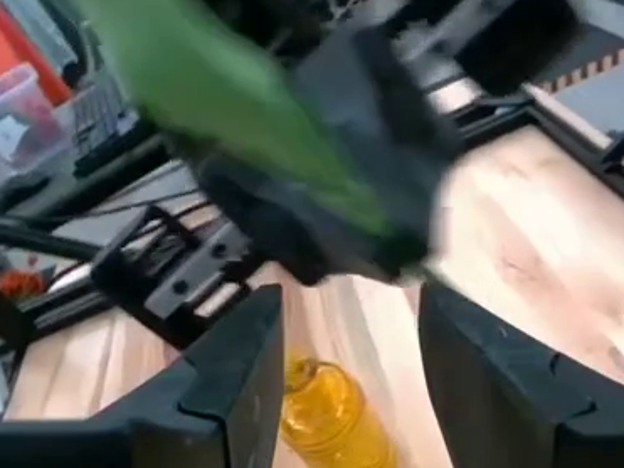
The camera is separated from point 498,234 by 55.2 centimeters.
The camera is separated from point 597,78 by 222.1 centimeters.
Point 343,364 and point 359,192 differ in depth, and the closer of them is point 359,192.
The camera is separated from point 312,263 by 19.1 centimeters.
